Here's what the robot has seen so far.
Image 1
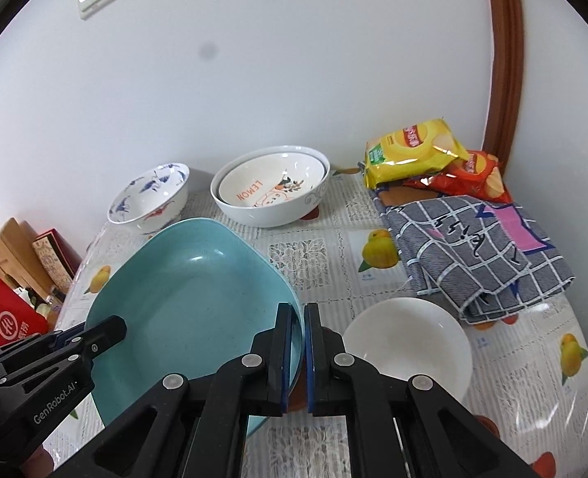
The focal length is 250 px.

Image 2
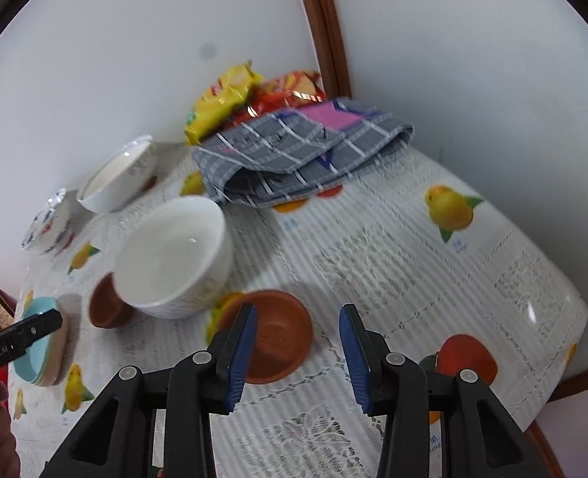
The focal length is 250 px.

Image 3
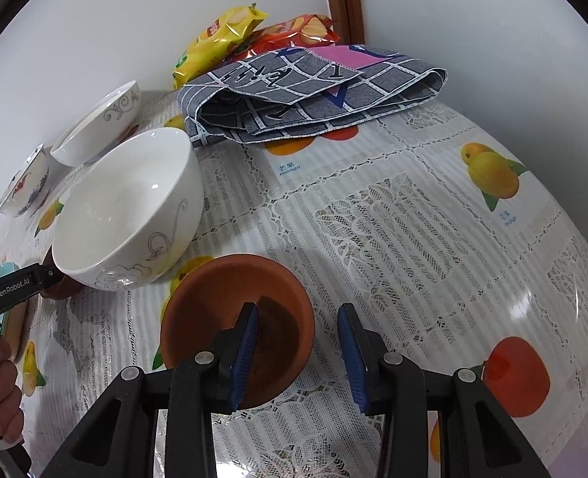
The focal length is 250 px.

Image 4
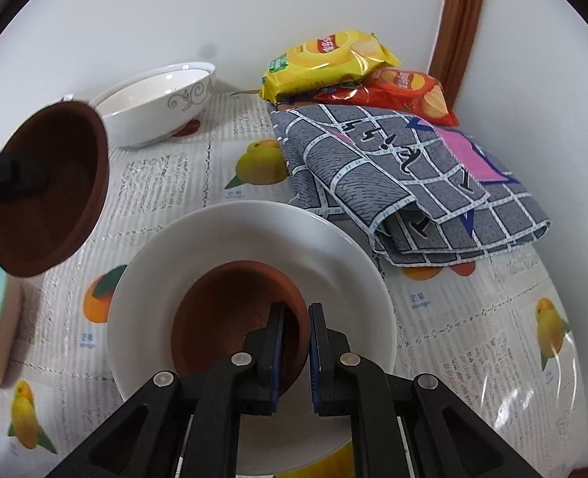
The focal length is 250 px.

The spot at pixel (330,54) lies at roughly 10.2 inches from the camera.
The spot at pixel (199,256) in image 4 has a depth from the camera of 4.8 inches.
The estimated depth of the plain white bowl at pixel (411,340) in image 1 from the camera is 8.3 inches.
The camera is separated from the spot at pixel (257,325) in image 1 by 5.5 inches.
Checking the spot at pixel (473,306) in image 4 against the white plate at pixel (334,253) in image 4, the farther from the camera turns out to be the spot at pixel (473,306) in image 4.
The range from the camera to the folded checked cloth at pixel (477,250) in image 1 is 10.6 inches.
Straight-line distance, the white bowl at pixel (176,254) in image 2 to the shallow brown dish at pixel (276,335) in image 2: 5.4 inches.
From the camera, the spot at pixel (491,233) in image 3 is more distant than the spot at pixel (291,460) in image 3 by 1.8 inches.
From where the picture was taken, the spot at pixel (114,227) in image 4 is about 7.3 inches away.
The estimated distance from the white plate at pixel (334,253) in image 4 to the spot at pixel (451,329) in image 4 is 4.4 inches.
